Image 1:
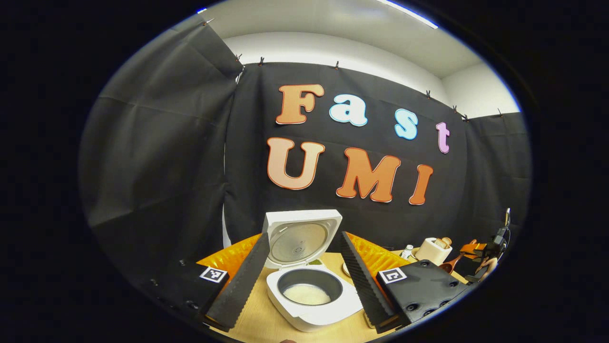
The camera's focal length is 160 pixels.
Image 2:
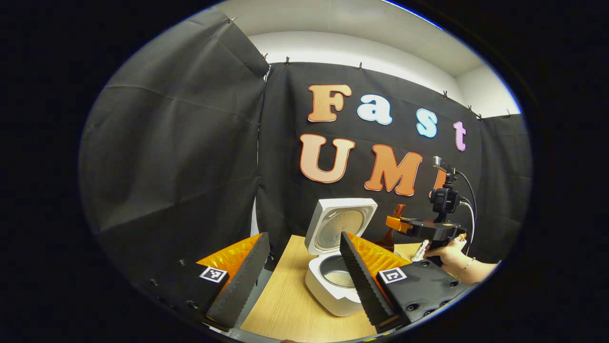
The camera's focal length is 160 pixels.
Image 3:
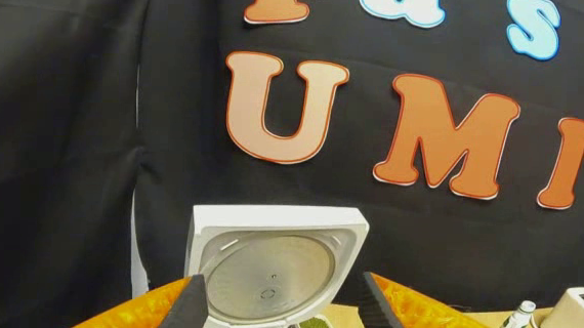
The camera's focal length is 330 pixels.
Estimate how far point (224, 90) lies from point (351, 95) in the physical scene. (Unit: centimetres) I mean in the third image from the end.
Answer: 80cm.
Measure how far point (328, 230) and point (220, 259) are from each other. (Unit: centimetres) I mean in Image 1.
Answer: 40cm.
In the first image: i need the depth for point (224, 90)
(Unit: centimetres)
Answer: 72cm.
